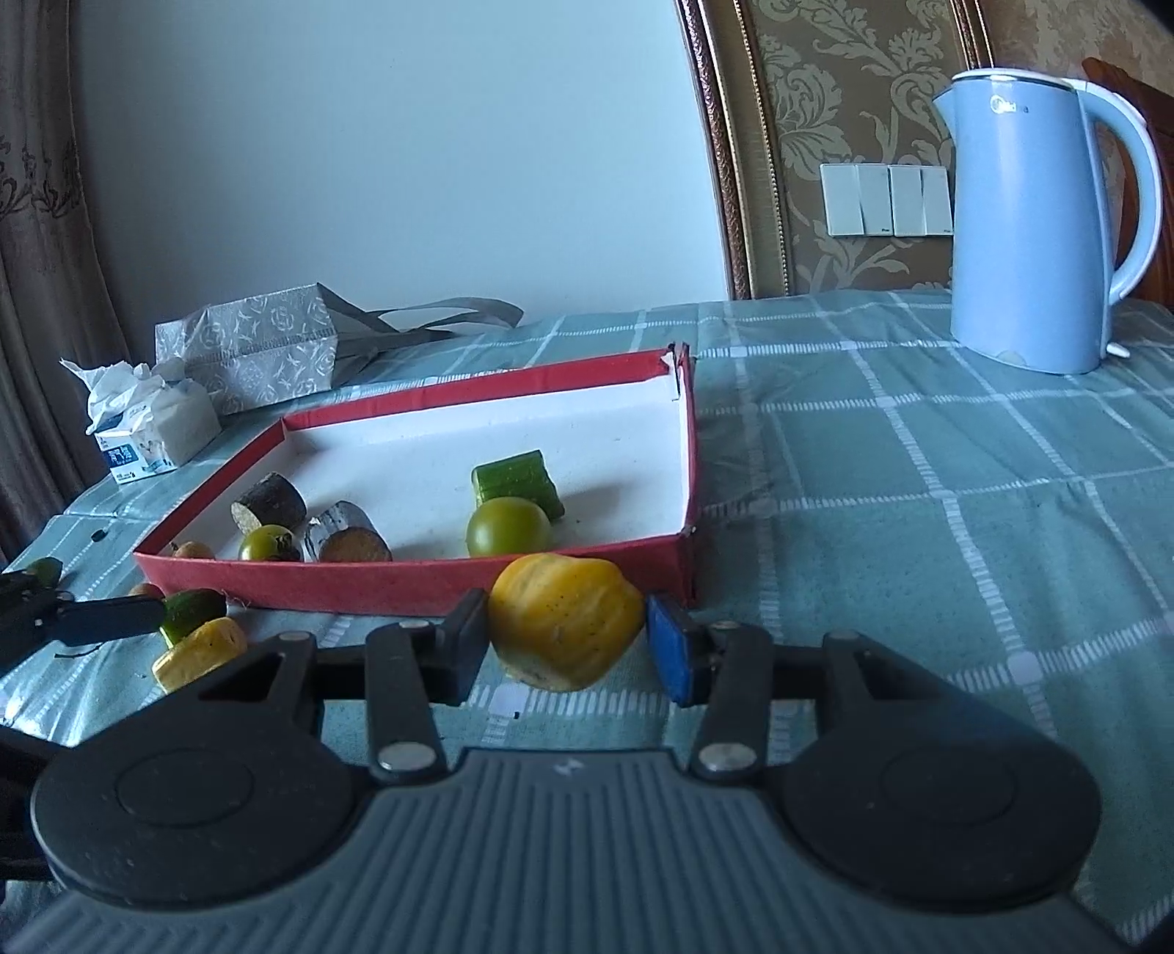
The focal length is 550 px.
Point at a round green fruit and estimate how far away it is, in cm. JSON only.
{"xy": [507, 525], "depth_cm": 20.9}
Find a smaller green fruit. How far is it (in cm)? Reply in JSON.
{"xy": [271, 541], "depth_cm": 23.1}
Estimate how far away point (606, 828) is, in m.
0.046
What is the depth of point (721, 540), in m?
0.220
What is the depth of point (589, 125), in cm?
60.6
